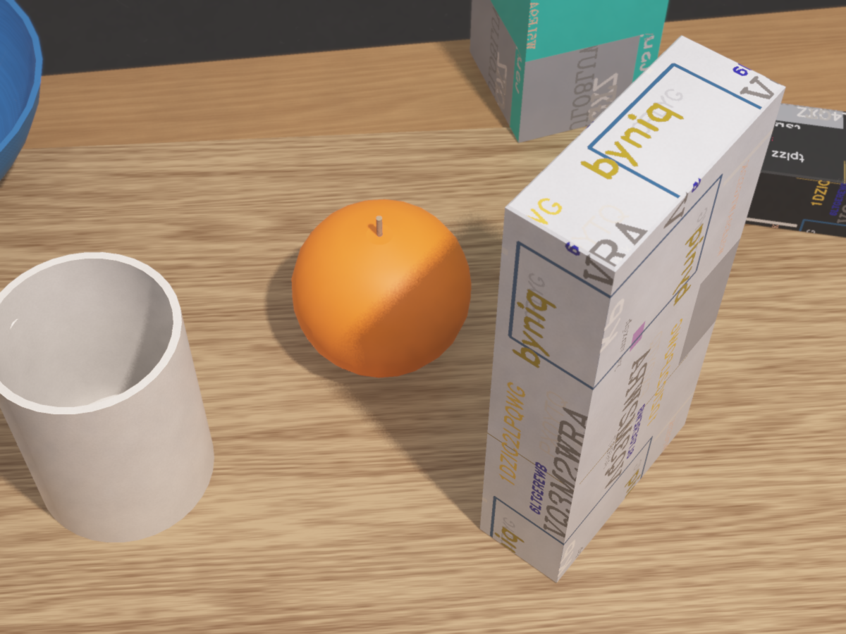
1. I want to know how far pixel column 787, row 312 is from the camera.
Approx. 605 millimeters
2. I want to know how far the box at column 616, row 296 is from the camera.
Approx. 380 millimeters
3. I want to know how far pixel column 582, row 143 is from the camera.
Approx. 395 millimeters
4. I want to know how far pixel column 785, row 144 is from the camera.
Approx. 617 millimeters
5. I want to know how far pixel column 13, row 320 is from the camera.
Approx. 499 millimeters
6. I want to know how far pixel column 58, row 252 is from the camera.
Approx. 625 millimeters
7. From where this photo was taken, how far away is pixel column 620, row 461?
Approx. 502 millimeters
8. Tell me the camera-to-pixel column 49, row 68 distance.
Approx. 1938 millimeters
